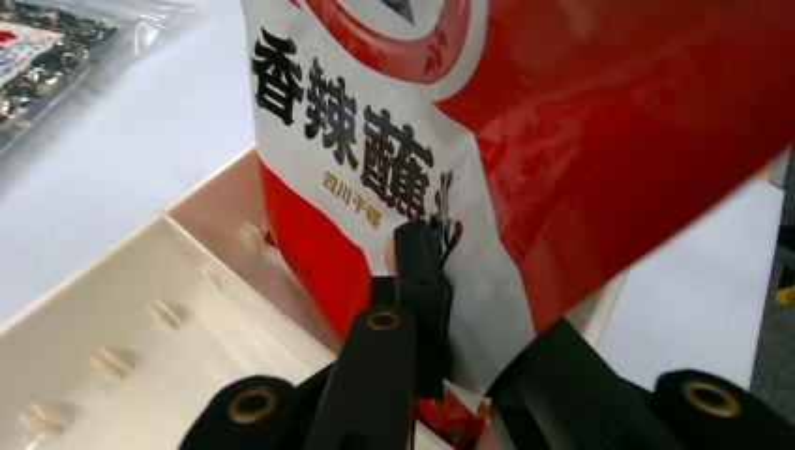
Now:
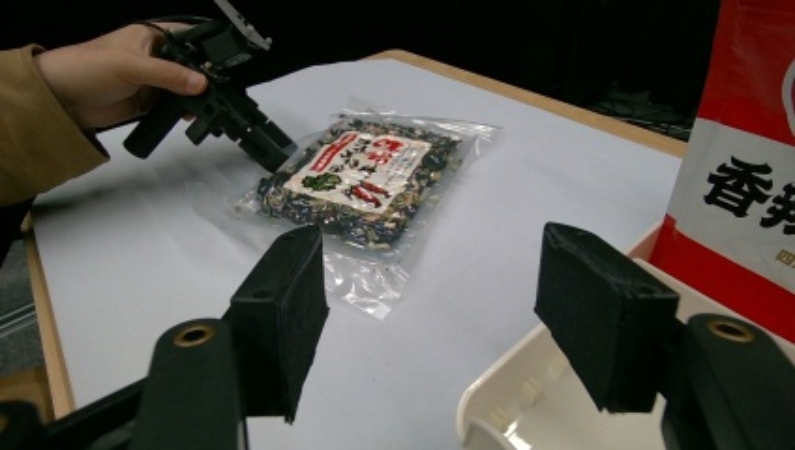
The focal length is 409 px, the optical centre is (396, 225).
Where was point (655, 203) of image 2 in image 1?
hidden
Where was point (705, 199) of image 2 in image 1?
[257, 100]
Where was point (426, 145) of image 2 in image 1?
[54, 37]
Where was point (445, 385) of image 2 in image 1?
out of view
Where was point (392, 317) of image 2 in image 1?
out of view
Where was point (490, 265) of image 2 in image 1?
[98, 214]
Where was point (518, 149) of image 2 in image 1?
[208, 35]
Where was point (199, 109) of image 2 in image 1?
out of view
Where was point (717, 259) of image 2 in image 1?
[290, 187]
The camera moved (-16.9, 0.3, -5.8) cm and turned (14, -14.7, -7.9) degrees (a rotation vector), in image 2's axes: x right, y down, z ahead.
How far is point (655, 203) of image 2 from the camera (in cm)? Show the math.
Same point in image 1: hidden, so can't triangulate
Depth by eye ≈ 34.6 cm
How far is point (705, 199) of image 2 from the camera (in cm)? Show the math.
Same point in image 1: (257, 100)
Lens distortion: small
Without the rotation = (257, 100) rotated by (-14, 14.7, 7.9) degrees = (381, 198)
Shift in x = 381 - 705 = -324 px
Pixels from centre = 381 - 396 = -15 px
Depth = (focal length × move right - pixels from centre × move ahead) / shift = (409 × (-16.9) - (-15) × (-5.8)) / (-324) = (-6912.1 - 87) / (-324) = -6999.1 / (-324) = 21.6 cm
